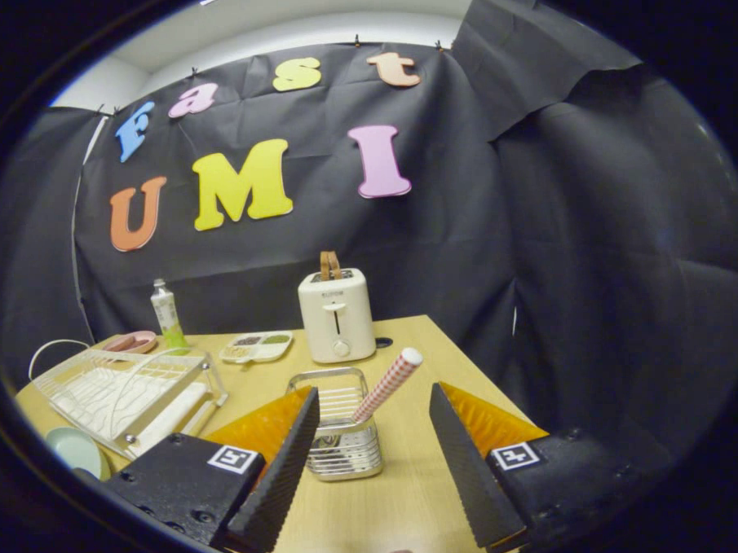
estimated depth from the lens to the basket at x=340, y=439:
7.0 in
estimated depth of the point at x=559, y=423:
19.4 in
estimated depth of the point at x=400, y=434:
9.7 in
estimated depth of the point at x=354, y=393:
12.8 in
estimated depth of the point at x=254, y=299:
29.7 in
